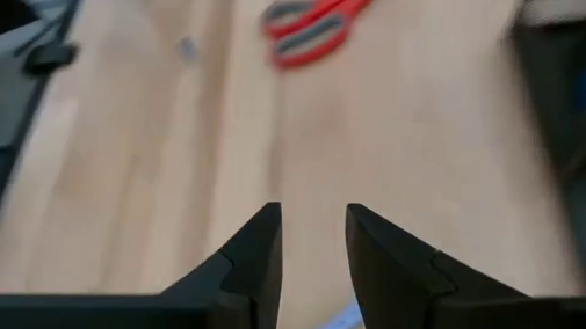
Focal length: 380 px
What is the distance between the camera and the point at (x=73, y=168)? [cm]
29.4 cm
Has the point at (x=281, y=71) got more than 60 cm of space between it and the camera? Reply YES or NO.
NO
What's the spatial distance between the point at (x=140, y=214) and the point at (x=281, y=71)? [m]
0.153 m
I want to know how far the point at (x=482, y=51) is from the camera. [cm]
27.2 cm
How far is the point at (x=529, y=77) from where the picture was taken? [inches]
10.1 in
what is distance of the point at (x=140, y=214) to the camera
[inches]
10.4 in
